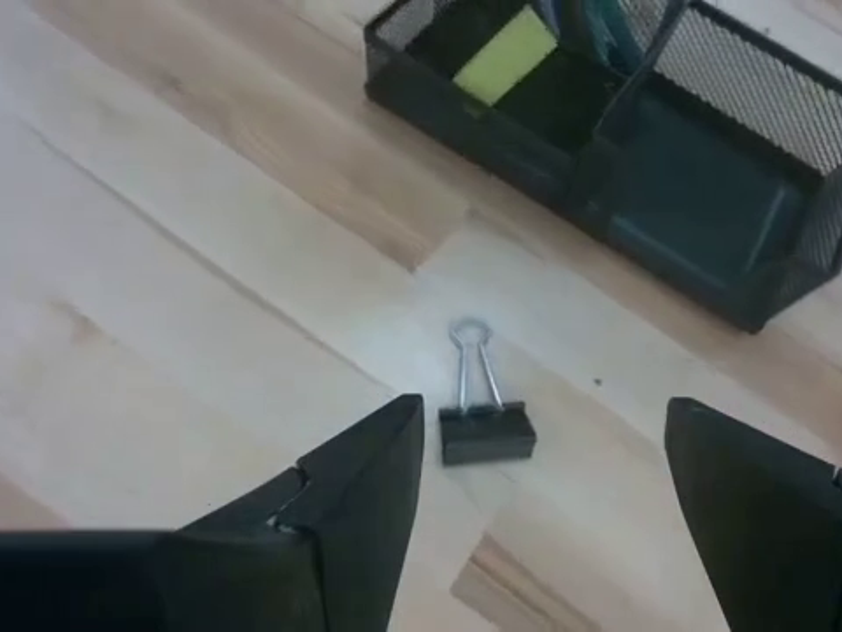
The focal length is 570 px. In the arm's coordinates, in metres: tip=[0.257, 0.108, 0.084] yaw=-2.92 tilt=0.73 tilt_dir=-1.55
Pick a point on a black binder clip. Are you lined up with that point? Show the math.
Black binder clip: pixel (488, 423)
Going straight down, the gripper lands at: (471, 470)
Gap right in the picture ≈ 0.005 m
Gap up in the picture ≈ 0.016 m
Picture right, in the arm's axes = (cos(yaw), sin(yaw)) = (cos(-2.92), sin(-2.92)) = (-0.976, -0.220)
Picture up, in the arm's axes = (-sin(yaw), cos(yaw)) = (0.220, -0.976)
Move = gap right × picture right + gap up × picture up = 0.005 × (-0.976, -0.220) + 0.016 × (0.220, -0.976) = (-0.001, -0.017) m
Target = tip + move = (0.257, 0.108) + (-0.001, -0.017) = (0.256, 0.091) m
Length of the move = √((-0.001)² + (-0.017)²) = 0.017 m
Lined up (within 0.02 m)? 0.017 < 0.02, so yes
